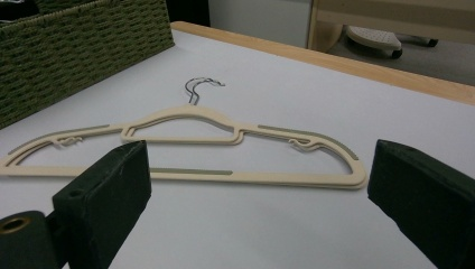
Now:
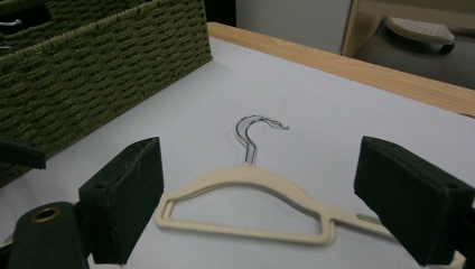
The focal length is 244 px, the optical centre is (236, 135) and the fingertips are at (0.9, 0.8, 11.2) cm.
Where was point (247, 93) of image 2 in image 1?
[198, 66]
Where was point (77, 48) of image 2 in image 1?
[63, 25]
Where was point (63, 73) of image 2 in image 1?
[52, 42]
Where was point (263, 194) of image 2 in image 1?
[200, 122]
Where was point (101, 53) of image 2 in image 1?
[82, 30]
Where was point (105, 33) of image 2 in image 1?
[85, 15]
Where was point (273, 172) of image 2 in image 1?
[208, 108]
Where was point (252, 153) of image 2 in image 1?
[195, 99]
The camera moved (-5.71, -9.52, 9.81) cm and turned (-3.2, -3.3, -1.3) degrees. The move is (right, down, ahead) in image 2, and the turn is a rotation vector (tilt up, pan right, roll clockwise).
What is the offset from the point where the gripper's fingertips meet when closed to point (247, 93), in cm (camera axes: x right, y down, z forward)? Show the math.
Match in image 1: (198, 66)
Lens distortion: small
With the camera's turn undone = (198, 66) rotated by (3.2, 3.3, 1.3) degrees = (213, 51)
Parallax in y = 51 − 93 = -42 px
Pixels from centre = 51 − 135 = -84 px
Depth = (focal length × move down − pixels from centre × move ahead) ÷ parallax = (244 × (-9.52) − (-84) × 9.81) ÷ (-42) = (-2322.88 − (-824.04)) ÷ (-42) = -1498.84 ÷ (-42) = 35.7 cm
Right of the camera = (x − centre x) × depth ÷ focal length = (247 − 236) × 35.7 ÷ 244 = 1.6 cm
Down from the camera = (y − centre y) × depth ÷ focal length = (93 − 135) × 35.7 ÷ 244 = -6.1 cm
Offset = (right, down, depth) − fingertips = (1.6, -6.1, 35.7) − (0.9, 0.8, 11.2) = (0.7, -6.9, 24.5) cm
Between the fingers? no
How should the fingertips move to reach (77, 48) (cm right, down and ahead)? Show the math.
Match in image 1: (63, 25)
Lens distortion: small
With the camera's turn undone = (63, 25) rotated by (3.2, 3.3, 1.3) degrees = (82, 9)
Parallax in y = 9 − 48 = -39 px
Pixels from centre = 9 − 135 = -126 px
Depth = (focal length × move down − pixels from centre × move ahead) ÷ parallax = (244 × (-9.52) − (-126) × 9.81) ÷ (-39) = (-2322.88 − (-1236.06)) ÷ (-39) = -1086.82 ÷ (-39) = 27.9 cm
Right of the camera ≈ -18.3 cm
Down from the camera ≈ -10.0 cm
Offset = (right, down, depth) − fingertips = (-18.3, -10.0, 27.9) − (0.9, 0.8, 11.2) = (-19.2, -10.8, 16.7) cm
Between the fingers? no
